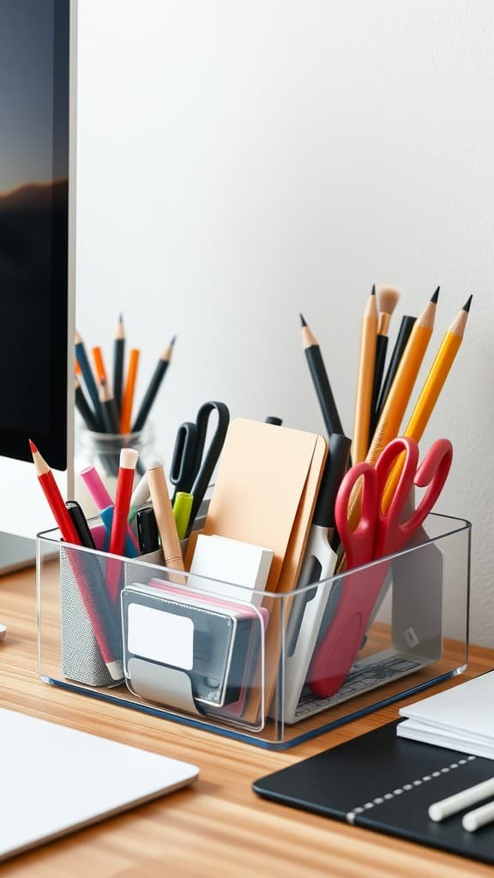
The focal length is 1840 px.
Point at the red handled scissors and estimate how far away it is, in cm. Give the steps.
Location: (375, 545)
Endpoints: (316, 694), (415, 442)
Size in pixels = sqrt((415 - 316)^2 + (694 - 442)^2) = 271 px
Actual size: about 17.0 cm
Depth = focal length * actual size / size in pixels = 1840 * 17.0 / 271 = 115.4 cm
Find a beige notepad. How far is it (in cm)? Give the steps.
Location: (268, 513)
Endpoints: (254, 721), (268, 426)
Size in pixels = sqrt((268 - 254)^2 + (721 - 426)^2) = 295 px
Actual size: about 18.5 cm
Depth = focal length * actual size / size in pixels = 1840 * 18.5 / 295 = 115.4 cm
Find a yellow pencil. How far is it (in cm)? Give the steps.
Location: (399, 394)
Endpoints: (350, 526), (437, 287)
Size in pixels = sqrt((437 - 350)^2 + (526 - 287)^2) = 254 px
Actual size: about 16.7 cm
Depth = focal length * actual size / size in pixels = 1840 * 16.7 / 254 = 121.0 cm
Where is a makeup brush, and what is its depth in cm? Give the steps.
Location: (382, 345)
Endpoints: (369, 444), (388, 286)
Size in pixels = sqrt((388 - 369)^2 + (444 - 286)^2) = 159 px
Actual size: about 10.9 cm
Depth = focal length * actual size / size in pixels = 1840 * 10.9 / 159 = 126.1 cm
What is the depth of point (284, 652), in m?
1.100
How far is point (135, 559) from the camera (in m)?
1.153
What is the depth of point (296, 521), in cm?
114.1
